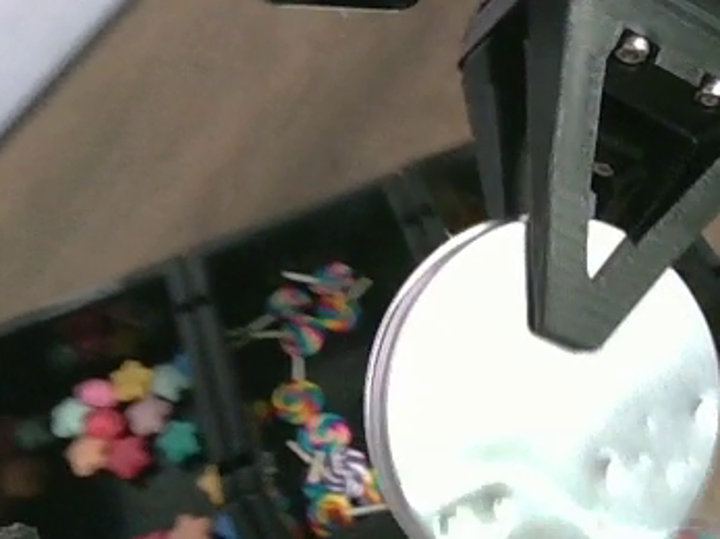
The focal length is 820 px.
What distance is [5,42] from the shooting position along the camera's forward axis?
62.8cm

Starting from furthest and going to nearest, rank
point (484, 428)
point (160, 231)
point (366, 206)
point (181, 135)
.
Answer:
point (181, 135), point (160, 231), point (366, 206), point (484, 428)

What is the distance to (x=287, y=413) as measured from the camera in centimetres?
44.9

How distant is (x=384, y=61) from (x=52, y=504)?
0.358m

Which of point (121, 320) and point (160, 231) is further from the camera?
point (160, 231)

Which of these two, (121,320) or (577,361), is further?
(121,320)

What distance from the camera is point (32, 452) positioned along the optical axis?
438mm

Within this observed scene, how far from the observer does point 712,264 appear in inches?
14.42

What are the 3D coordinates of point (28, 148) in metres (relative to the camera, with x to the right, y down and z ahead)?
(-0.240, -0.088, 0.609)

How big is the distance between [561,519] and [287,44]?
497 mm

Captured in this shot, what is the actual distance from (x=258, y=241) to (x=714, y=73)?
295mm

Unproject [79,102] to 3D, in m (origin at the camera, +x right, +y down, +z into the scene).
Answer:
(-0.208, -0.124, 0.623)

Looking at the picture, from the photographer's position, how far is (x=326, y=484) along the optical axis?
419 mm

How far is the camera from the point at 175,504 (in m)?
0.441

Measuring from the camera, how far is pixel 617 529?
0.182 metres

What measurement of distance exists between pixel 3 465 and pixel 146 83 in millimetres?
316

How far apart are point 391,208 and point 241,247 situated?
0.270ft

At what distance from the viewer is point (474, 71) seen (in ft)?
0.678

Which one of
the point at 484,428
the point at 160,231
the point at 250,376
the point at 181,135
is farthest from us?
the point at 181,135

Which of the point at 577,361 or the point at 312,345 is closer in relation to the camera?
the point at 577,361

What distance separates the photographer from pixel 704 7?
0.552 feet

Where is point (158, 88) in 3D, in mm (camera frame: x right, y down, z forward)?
(-148, -134, 614)

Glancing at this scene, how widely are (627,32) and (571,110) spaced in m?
0.021
